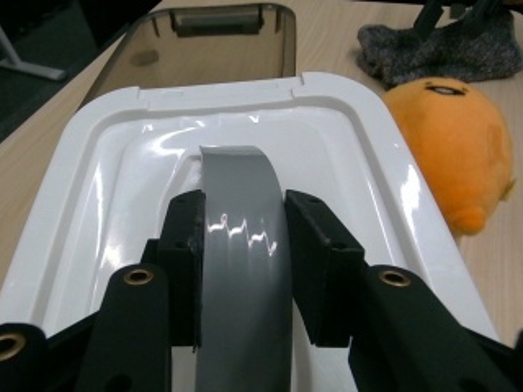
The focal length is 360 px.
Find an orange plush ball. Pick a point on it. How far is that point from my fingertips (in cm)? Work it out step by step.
Where the fingertips would meet: pixel (242, 219), depth ≈ 11.4 cm
Orange plush ball: pixel (451, 123), depth ≈ 25.2 cm
Forward = object depth − fingertip depth = 25.2 − 11.4 = 13.8 cm
Right of the fingertips ≈ 16.1 cm
Down from the fingertips ≈ -6.0 cm
Straight-line distance = √(forward² + right² + down²) = √(13.8² + 16.1² + (-6.0)²) = 22.0 cm
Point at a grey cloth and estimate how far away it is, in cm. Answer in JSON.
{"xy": [468, 53], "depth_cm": 41.6}
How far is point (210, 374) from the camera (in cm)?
8.2
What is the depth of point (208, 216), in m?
0.097
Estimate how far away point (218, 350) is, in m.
0.083
